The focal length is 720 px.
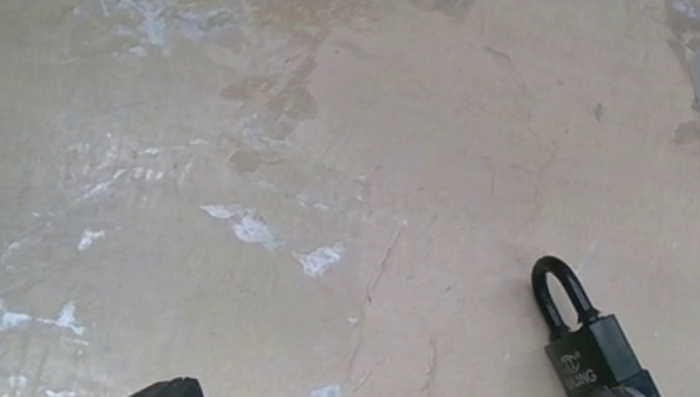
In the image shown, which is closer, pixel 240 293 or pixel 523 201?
pixel 240 293

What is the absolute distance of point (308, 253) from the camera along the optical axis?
14.35 inches

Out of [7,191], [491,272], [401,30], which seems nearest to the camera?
[7,191]

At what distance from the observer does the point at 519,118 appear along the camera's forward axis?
1.354ft

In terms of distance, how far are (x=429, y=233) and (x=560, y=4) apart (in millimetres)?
174

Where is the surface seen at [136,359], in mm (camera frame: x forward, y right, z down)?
(334, -96, 74)

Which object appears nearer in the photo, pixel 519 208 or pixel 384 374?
pixel 384 374

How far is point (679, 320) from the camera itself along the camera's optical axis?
392mm

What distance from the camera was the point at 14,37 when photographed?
0.372m

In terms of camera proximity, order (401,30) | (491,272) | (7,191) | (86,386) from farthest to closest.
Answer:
1. (401,30)
2. (491,272)
3. (7,191)
4. (86,386)

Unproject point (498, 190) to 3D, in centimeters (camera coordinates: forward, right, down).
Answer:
(39.5, 8.3, -0.4)

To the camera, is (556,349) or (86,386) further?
(556,349)

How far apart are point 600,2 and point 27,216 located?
1.135ft

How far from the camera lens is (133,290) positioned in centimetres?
34.4

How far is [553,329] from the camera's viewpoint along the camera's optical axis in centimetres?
36.7

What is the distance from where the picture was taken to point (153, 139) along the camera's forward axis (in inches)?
14.49

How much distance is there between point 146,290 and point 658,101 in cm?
31.7

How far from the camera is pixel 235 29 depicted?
395mm

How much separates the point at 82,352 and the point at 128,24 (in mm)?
164

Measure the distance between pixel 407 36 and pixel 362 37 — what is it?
0.086 ft

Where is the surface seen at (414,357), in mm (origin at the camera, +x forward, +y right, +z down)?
(357, 33, 81)

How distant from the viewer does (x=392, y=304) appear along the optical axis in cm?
36.4

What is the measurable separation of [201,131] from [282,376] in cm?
12.8
